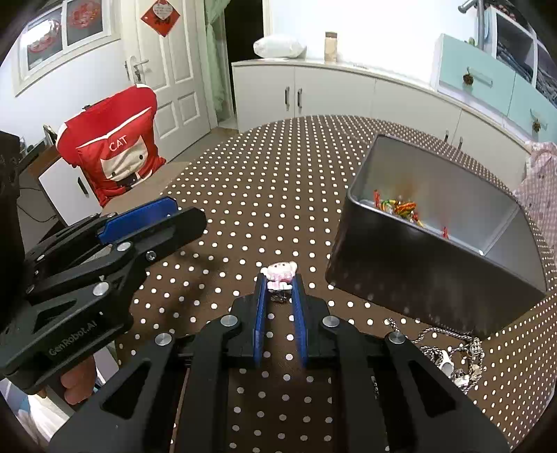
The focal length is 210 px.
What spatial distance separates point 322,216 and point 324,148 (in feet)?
0.408

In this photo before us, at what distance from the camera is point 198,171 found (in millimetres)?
225

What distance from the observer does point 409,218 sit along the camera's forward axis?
156 mm

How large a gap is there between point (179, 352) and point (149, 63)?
186.7cm

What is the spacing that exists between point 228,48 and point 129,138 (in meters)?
1.898

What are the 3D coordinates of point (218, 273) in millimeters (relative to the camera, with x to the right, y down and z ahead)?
(-40, 31, 138)

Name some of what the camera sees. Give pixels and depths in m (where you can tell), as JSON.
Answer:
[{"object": "polka-dot tablecloth", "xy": [243, 194], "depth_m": 0.195}, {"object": "silver chain necklace", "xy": [476, 348]}, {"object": "dark metal box", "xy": [434, 223], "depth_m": 0.154}, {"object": "red cat chair cover", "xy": [111, 149], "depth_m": 0.589}]

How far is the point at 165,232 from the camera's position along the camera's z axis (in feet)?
0.312

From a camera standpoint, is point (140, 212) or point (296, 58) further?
point (296, 58)

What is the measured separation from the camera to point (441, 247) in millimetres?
71

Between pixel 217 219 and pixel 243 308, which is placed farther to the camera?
pixel 217 219

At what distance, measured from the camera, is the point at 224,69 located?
1821 mm

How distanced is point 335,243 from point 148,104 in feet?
2.964

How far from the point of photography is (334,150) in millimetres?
251

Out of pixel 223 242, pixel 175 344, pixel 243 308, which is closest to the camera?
pixel 175 344

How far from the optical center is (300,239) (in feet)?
0.517

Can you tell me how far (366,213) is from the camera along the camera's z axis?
0.083 meters

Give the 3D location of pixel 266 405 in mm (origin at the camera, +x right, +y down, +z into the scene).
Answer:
(-6, 90, 82)
